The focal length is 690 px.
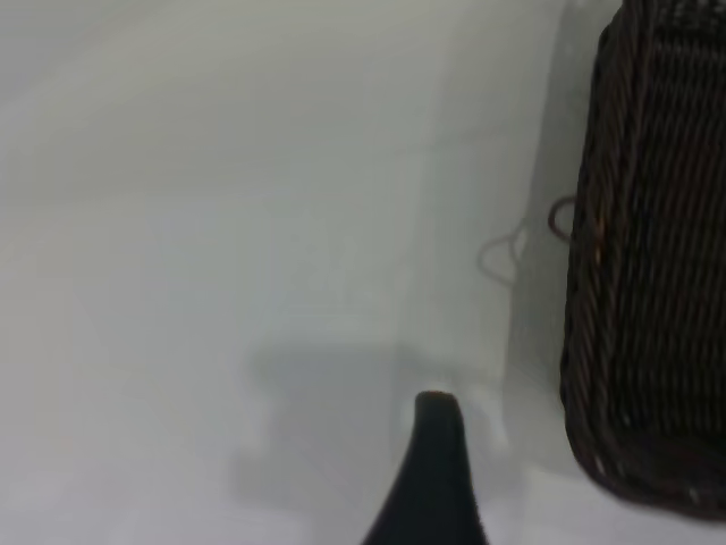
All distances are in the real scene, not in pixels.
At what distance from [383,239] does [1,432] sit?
230mm

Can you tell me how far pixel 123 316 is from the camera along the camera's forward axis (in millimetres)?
389

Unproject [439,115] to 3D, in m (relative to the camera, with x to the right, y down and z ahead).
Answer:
(0.042, -0.101, 0.425)

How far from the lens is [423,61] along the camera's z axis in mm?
434

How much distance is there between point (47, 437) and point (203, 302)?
106 mm

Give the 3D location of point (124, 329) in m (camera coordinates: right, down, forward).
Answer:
(-0.136, 0.027, 0.387)

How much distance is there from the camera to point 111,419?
373mm

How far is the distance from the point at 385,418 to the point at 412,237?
0.104 m

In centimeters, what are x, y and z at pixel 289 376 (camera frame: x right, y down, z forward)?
(-4.4, 5.2, 37.9)

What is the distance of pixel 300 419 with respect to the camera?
37.2 centimetres

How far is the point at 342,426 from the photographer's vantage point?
371mm

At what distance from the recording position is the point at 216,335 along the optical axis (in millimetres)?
386

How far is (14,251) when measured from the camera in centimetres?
40.0

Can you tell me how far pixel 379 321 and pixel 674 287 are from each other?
0.158 metres

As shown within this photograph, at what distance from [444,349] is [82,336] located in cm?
19.9

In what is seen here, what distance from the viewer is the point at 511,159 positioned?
416 mm

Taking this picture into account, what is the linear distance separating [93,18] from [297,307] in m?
0.227

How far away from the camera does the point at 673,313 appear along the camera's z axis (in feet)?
1.208
